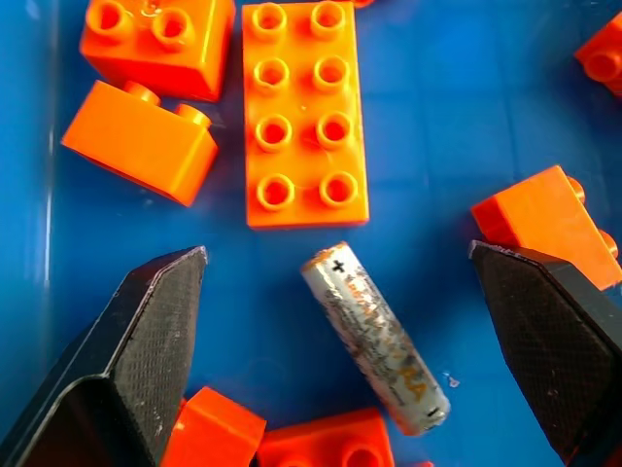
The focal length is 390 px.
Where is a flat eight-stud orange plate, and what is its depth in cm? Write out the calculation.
Position in the image: (303, 109)
Edge pixels: (244, 117), (361, 111)
Size in pixels = sqrt((361 - 244)^2 + (117 - 111)^2) = 117 px
Physical size: about 2.8 cm
Distance = focal length * physical size / size in pixels = 390 * 2.8 / 117 = 9.3 cm
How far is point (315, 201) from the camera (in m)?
0.09
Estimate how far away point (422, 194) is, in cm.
10.9
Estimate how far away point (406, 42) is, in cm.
11.4
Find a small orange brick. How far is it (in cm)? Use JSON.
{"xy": [326, 440], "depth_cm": 9.2}
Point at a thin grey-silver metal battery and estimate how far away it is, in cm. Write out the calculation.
Position in the image: (374, 338)
Edge pixels: (319, 252), (433, 427)
Size in pixels = sqrt((433 - 319)^2 + (427 - 252)^2) = 209 px
Physical size: about 4.8 cm
Distance = focal length * physical size / size in pixels = 390 * 4.8 / 209 = 9.0 cm
